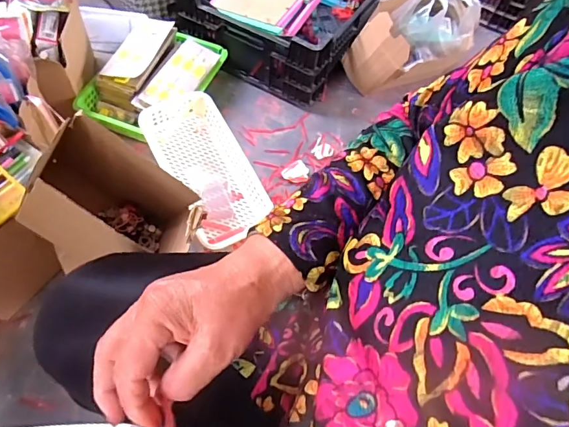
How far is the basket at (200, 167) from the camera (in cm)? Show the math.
Edges: (169, 99), (244, 238)
True span ≈ 26.6 cm
Apparent span = √((244 − 169)² + (238 − 99)²) = 158 px
Focal length ≈ 440 px
Distance = focal length × true span / apparent span = 440 × 26.6 / 158 = 74.1 cm
